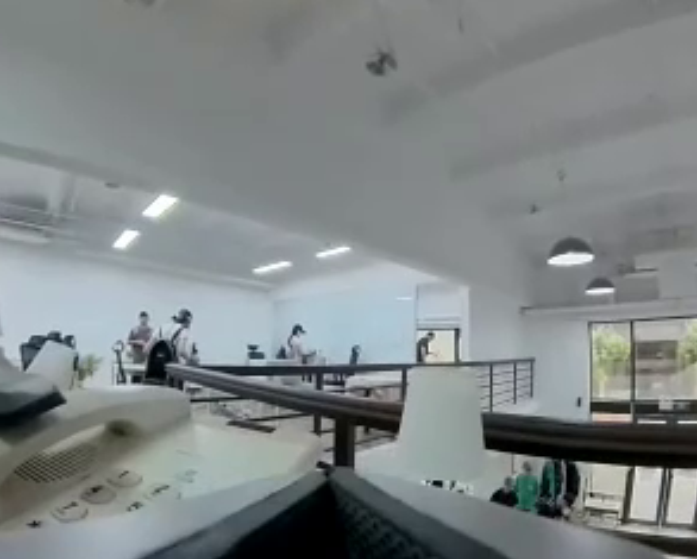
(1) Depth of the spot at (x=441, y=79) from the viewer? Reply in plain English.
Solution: Close to 3.16 meters.
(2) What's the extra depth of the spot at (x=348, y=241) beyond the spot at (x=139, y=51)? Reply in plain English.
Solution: Around 1.39 meters deeper.
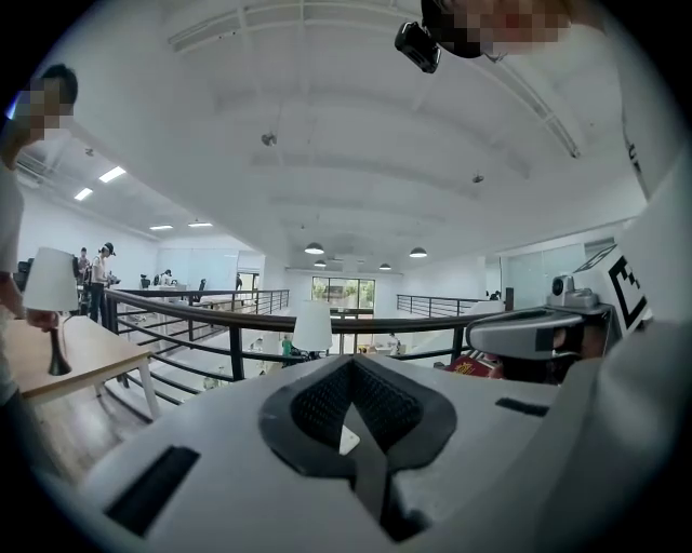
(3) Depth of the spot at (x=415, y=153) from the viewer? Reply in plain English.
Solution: Close to 2.44 meters.
